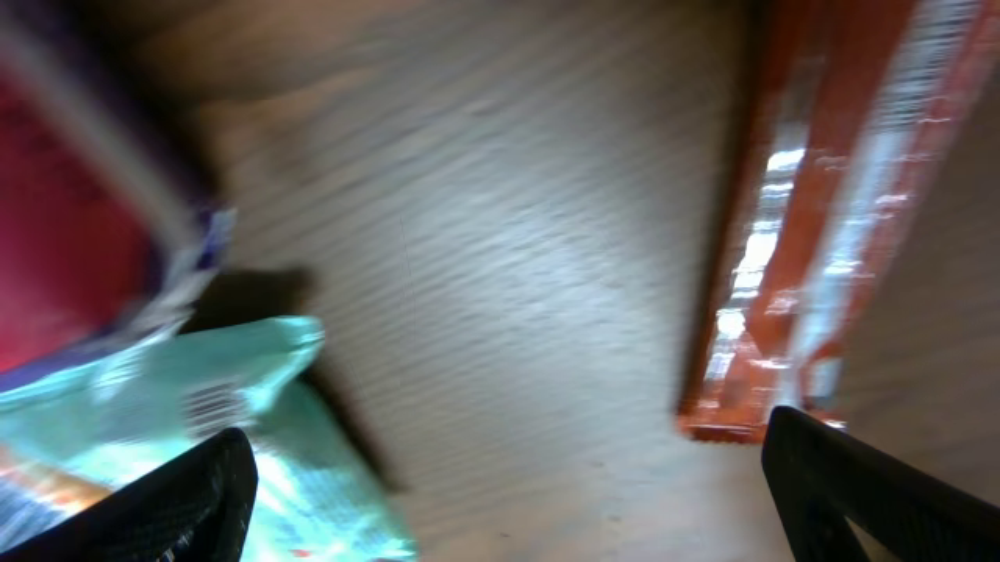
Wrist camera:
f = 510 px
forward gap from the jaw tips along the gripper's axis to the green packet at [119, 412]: 3 cm.
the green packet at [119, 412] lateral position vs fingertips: 10 cm left.
